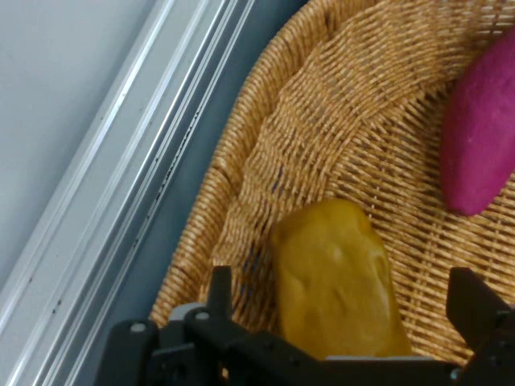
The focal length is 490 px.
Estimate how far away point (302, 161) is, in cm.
26.9
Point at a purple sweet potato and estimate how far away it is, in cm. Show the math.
Position in the image: (483, 137)
Opposite edges: (477, 59), (477, 213)
Size in pixels = 213 - 59 = 154 px
Actual size: about 7.8 cm
Distance from the camera = focal length * actual size / size in pixels = 490 * 7.8 / 154 = 24.8 cm
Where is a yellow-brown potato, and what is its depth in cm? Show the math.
Position in the image: (334, 241)
Opposite edges: (277, 300), (390, 271)
Size in pixels = sqrt((390 - 277)^2 + (300 - 271)^2) = 117 px
Actual size: about 5.1 cm
Distance from the camera = focal length * actual size / size in pixels = 490 * 5.1 / 117 = 21.4 cm
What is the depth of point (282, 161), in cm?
26.1
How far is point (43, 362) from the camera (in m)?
0.335
